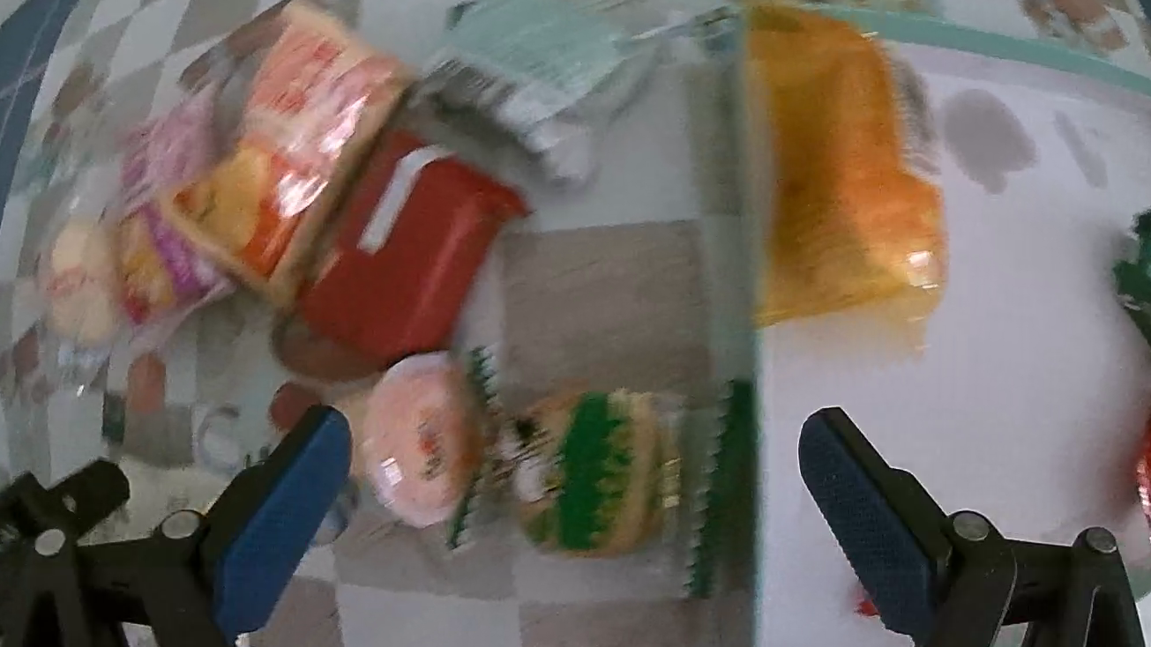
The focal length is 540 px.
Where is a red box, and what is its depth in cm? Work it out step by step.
Location: (421, 220)
Endpoints: (351, 349), (463, 163)
Size in pixels = sqrt((463 - 351)^2 + (349 - 163)^2) = 217 px
Physical size: about 6.6 cm
Depth = focal length * physical size / size in pixels = 540 * 6.6 / 217 = 16.4 cm
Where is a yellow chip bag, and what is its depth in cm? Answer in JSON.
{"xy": [857, 200], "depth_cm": 12.7}
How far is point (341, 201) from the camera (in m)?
0.19
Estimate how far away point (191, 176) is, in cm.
17.1
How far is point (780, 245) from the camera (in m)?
0.14
